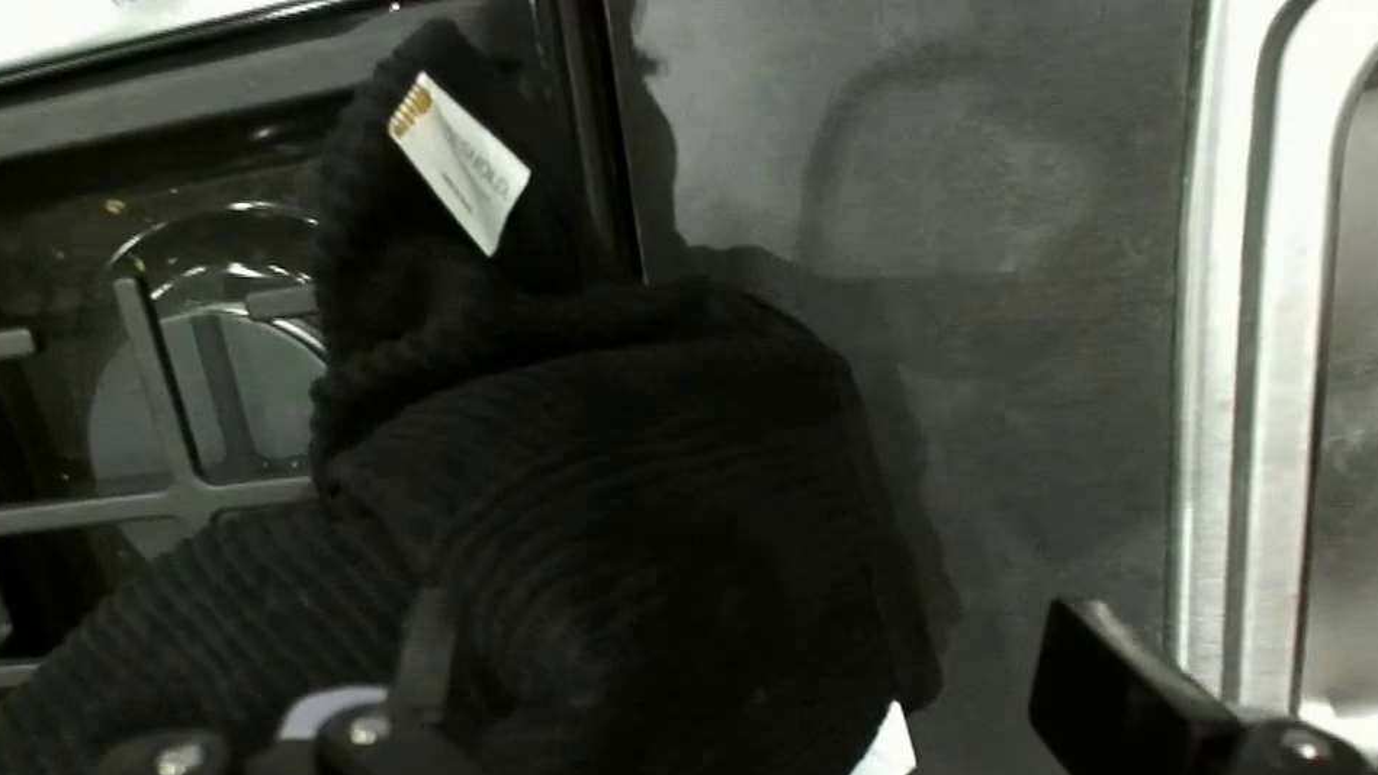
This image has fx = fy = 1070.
The physical length of the white tag at (477, 176) comes to roughly 3.8 cm.
